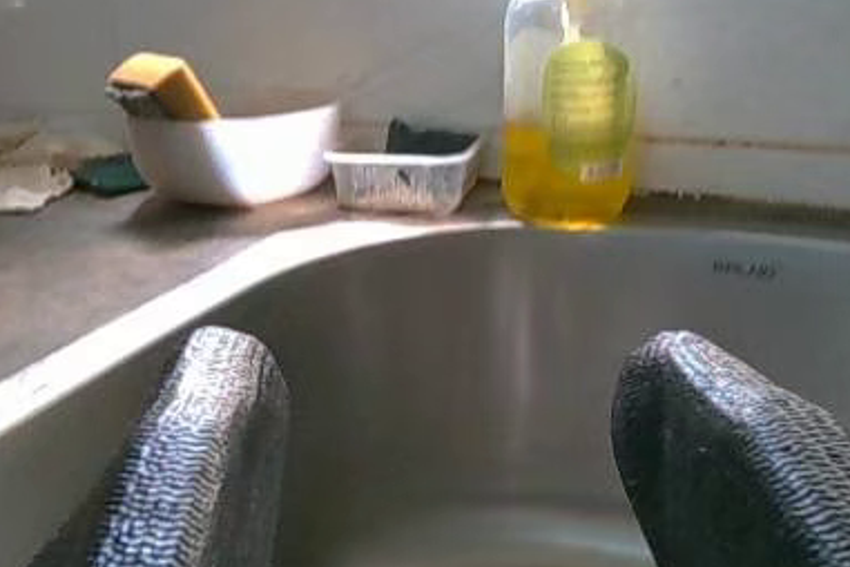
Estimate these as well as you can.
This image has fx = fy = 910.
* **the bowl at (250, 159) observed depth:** 49.7 centimetres
